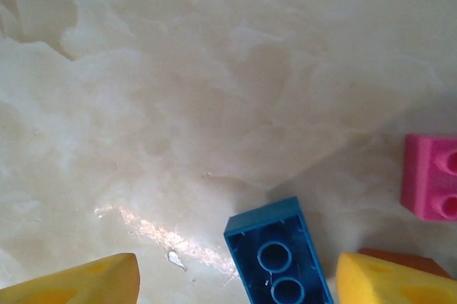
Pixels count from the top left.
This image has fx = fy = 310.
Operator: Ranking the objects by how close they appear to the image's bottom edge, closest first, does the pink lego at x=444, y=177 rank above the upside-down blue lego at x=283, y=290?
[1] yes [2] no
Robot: 2
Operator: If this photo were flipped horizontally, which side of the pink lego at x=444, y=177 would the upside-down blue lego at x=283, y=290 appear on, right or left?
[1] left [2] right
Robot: 2
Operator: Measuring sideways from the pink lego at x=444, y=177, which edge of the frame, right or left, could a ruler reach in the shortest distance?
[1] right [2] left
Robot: 1
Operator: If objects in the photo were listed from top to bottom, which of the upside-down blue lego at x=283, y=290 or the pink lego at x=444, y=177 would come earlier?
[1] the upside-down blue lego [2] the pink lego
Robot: 2
